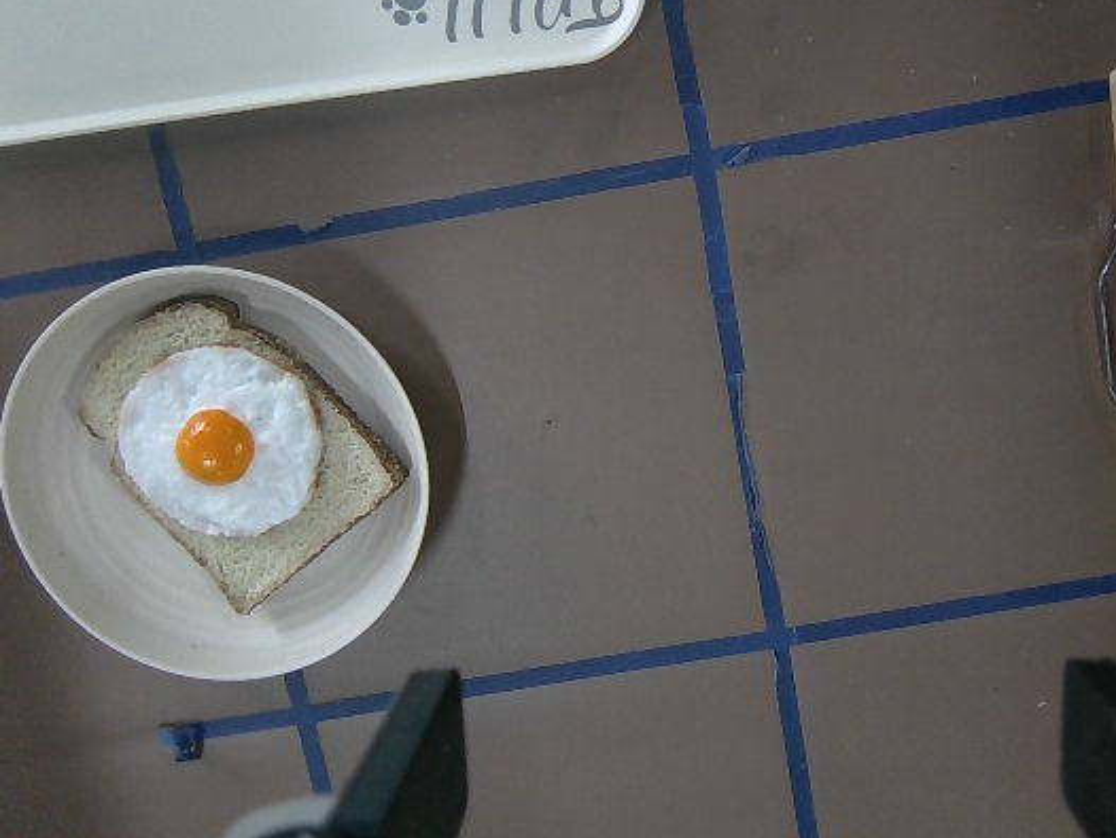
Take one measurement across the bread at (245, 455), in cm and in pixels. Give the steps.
Actual size ≈ 13.4 cm
Edge pixels: (132, 330), (327, 545)
Size in the image = √((327 - 132)² + (545 - 330)²) = 290 px
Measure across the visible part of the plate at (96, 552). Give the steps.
Actual size ≈ 19.9 cm
Edge pixels: (214, 268), (214, 677)
Size in the image = 677 - 268 = 409 px
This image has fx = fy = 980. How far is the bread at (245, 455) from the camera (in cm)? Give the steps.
Distance from the camera = focal length × actual size / size in the image = 980 × 13.4 / 290 = 45.3 cm
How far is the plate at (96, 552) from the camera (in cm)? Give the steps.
Distance from the camera = focal length × actual size / size in the image = 980 × 19.9 / 409 = 47.7 cm
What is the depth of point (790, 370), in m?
0.471
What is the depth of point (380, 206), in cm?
45.8
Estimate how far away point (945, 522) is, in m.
0.483
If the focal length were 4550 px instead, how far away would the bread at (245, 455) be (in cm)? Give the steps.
Distance from the camera = focal length × actual size / size in the image = 4550 × 13.4 / 290 = 210.2 cm
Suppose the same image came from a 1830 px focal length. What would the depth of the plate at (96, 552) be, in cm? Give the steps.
Distance from the camera = focal length × actual size / size in the image = 1830 × 19.9 / 409 = 89.0 cm
